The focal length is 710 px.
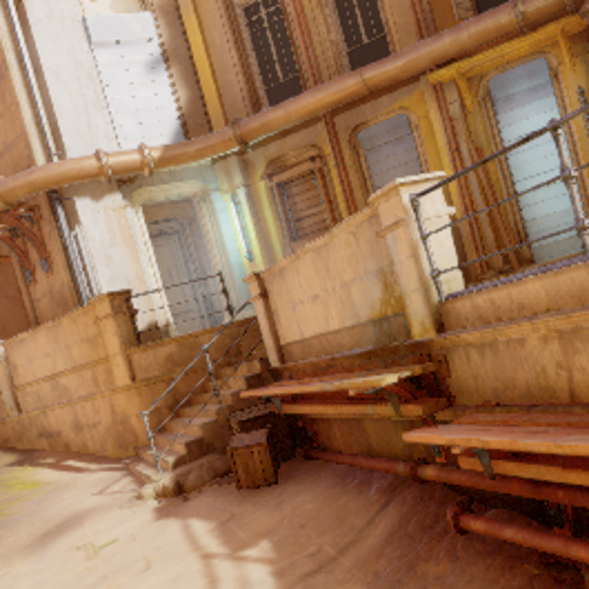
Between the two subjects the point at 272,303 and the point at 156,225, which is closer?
the point at 272,303

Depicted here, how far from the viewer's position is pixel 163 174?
17032 millimetres

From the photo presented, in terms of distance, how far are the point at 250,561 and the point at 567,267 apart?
15.4 ft

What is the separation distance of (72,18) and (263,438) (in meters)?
11.6

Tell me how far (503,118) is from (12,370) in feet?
42.0

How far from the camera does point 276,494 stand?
9136 millimetres

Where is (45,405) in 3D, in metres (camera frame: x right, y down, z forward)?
(-5.70, 2.67, 17.03)

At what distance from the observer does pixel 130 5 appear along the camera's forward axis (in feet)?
57.7

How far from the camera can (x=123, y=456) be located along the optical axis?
49.4 ft

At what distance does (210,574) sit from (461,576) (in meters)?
2.97

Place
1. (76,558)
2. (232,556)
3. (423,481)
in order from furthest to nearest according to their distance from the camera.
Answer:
(76,558), (232,556), (423,481)

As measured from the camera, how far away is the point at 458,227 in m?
14.8

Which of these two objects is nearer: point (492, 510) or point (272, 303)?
point (492, 510)

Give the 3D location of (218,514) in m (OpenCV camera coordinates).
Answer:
(-0.94, 2.85, 9.02)

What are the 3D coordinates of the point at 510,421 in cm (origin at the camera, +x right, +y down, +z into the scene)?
(166, 98, 522)

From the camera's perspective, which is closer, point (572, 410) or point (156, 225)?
point (572, 410)

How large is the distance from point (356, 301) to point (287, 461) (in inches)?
137

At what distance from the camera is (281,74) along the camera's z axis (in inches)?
678

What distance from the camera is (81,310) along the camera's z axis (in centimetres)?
1525

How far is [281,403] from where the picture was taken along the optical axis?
10.5 metres

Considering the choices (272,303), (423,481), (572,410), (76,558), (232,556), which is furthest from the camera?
(272,303)

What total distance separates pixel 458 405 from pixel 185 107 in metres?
12.9

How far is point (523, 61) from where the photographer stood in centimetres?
1411
